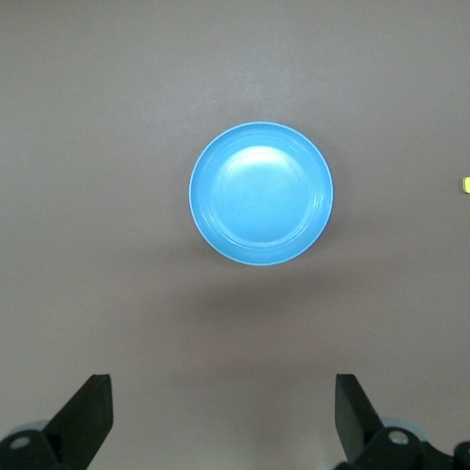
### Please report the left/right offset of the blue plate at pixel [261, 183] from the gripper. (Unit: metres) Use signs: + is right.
0.028

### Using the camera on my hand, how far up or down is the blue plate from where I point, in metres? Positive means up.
0.108

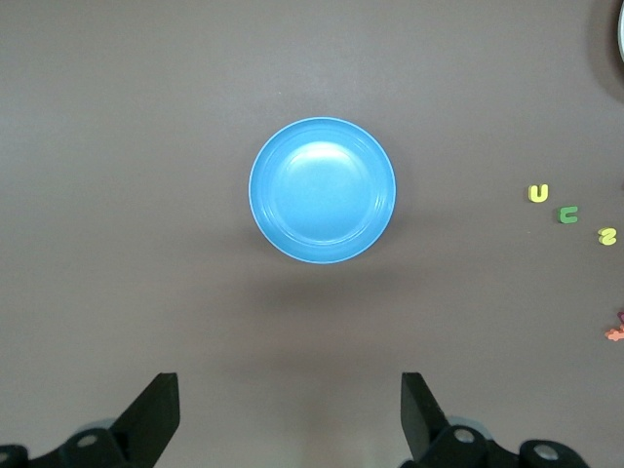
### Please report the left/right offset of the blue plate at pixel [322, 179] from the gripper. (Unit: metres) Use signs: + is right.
0.020

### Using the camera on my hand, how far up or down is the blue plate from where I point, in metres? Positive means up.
0.111

